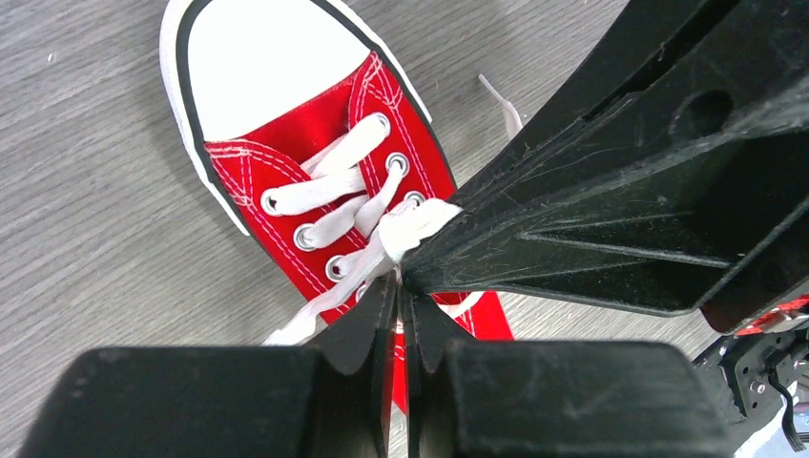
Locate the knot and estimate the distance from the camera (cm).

(421,222), 10.9 cm

